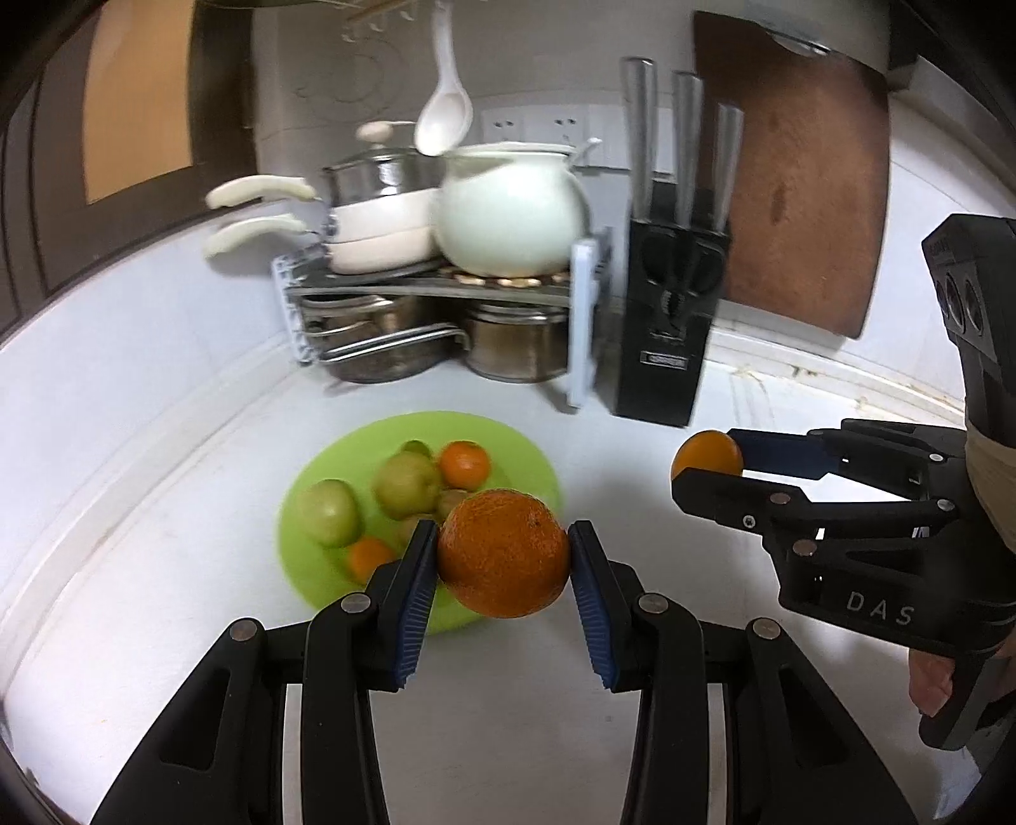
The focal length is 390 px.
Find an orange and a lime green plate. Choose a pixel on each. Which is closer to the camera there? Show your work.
Orange: at (502, 548), depth ≈ 9.9 cm
Lime green plate: at (315, 571), depth ≈ 23.6 cm
Comparison: 9.9 < 23.6
Answer: orange
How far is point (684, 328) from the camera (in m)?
0.32
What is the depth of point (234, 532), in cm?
27.8
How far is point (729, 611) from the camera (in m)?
0.21
